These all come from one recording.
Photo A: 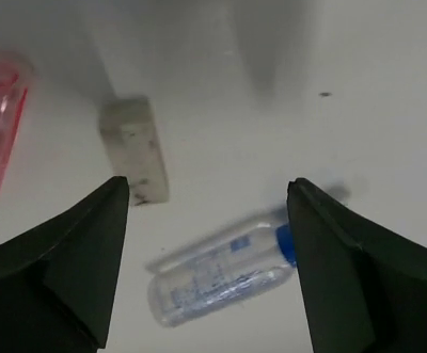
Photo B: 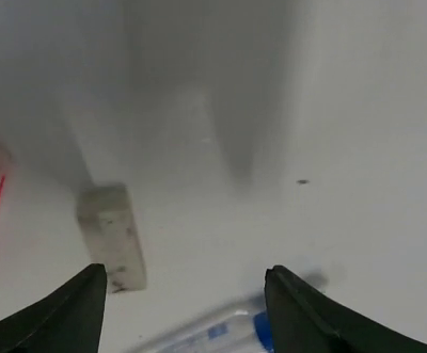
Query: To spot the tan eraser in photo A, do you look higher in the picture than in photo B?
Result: yes
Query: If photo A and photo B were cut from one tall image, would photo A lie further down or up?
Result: down
